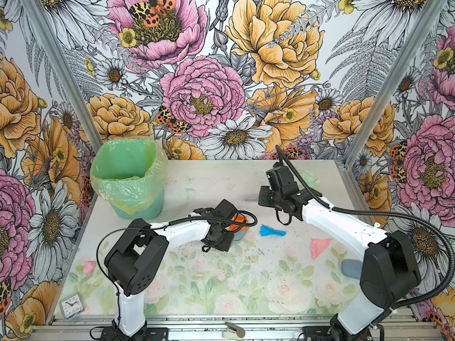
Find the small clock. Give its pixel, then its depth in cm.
(72, 306), 79.3 cm
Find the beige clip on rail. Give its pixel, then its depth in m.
(232, 331), 0.754 m
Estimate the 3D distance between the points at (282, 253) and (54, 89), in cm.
99.5
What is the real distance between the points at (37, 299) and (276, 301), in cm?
75.2
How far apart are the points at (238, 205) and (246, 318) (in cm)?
42.8
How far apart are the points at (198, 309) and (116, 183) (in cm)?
48.0
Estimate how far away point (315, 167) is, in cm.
125.8
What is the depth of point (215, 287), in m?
0.857
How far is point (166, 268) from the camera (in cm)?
89.5
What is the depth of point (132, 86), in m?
0.966
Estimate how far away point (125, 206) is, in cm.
90.1
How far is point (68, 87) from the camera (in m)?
0.924
